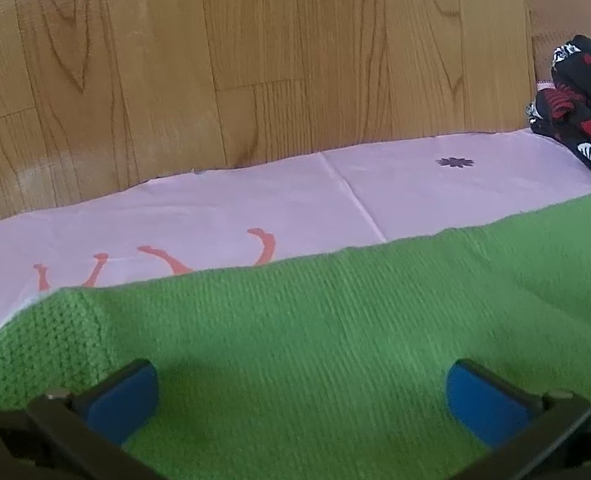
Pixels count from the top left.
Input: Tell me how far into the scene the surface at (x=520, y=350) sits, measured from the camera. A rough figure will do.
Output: 15 cm
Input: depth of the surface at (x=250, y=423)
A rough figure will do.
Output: 14 cm
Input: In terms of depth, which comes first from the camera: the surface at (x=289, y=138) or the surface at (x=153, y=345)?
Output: the surface at (x=153, y=345)
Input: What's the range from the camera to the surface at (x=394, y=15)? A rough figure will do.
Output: 41 cm
